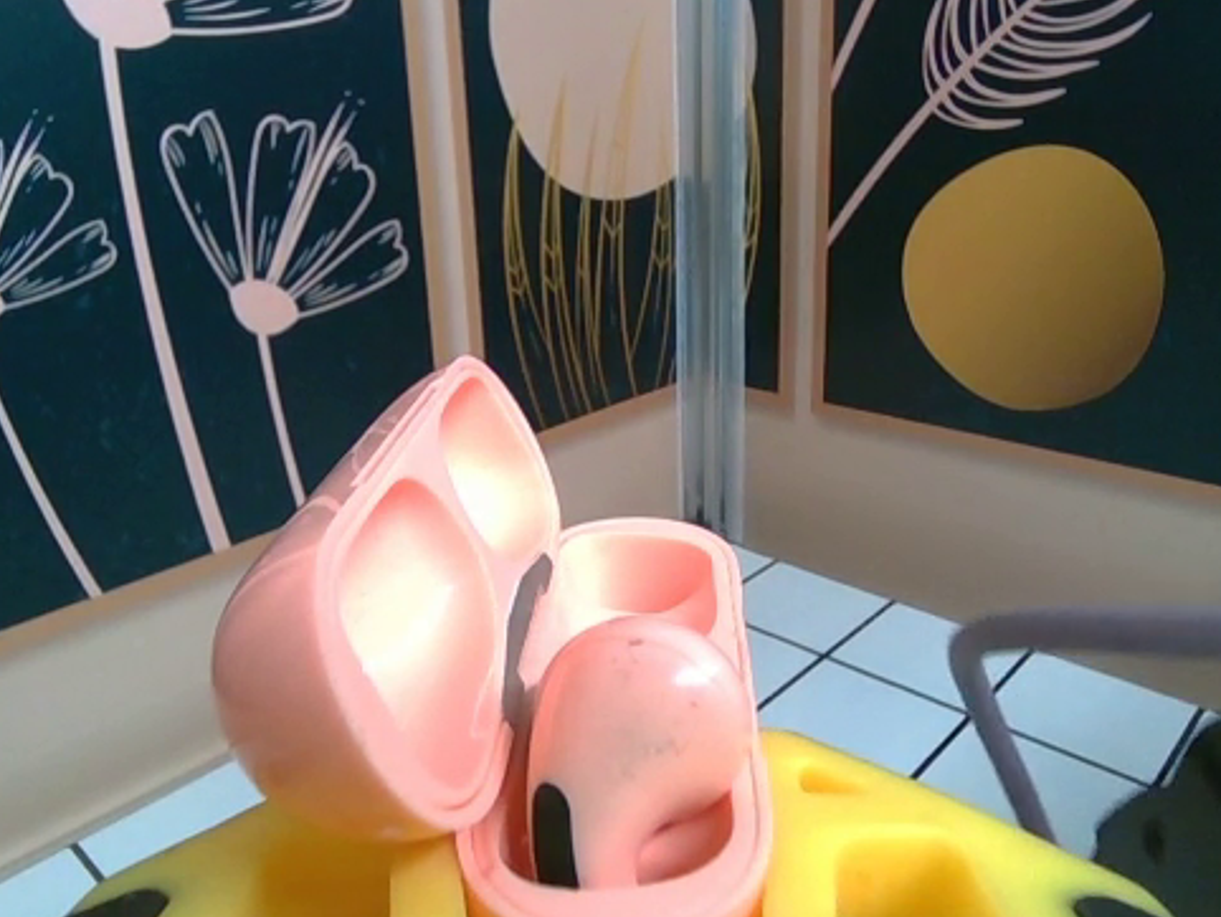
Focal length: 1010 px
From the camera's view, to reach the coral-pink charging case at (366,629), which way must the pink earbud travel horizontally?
Left
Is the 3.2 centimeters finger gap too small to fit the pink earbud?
No
